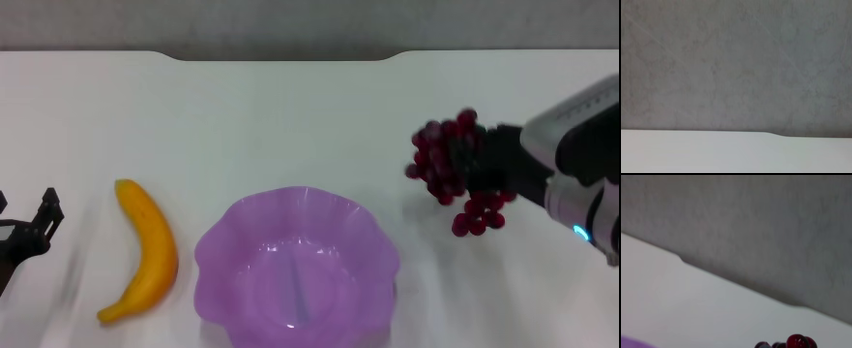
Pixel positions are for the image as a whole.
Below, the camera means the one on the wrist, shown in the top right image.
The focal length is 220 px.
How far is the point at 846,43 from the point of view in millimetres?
543

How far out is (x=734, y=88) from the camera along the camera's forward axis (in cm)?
55.6

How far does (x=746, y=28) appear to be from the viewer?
20.83 inches

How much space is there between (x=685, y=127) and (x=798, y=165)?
0.298 metres

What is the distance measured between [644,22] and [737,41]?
22.1 cm

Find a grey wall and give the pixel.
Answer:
(736, 65)

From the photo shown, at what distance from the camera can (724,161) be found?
1.341ft

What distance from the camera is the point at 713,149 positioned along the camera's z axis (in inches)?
18.13

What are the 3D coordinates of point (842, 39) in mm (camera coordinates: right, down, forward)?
(264, -117, 541)

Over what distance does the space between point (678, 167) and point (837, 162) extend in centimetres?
29.3

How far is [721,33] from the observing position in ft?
1.737

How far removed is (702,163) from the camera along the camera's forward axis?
40.0 centimetres

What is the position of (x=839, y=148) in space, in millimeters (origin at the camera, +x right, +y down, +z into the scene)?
(231, 133, 485)

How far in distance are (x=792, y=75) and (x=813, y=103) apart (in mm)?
94

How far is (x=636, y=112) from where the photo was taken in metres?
0.559
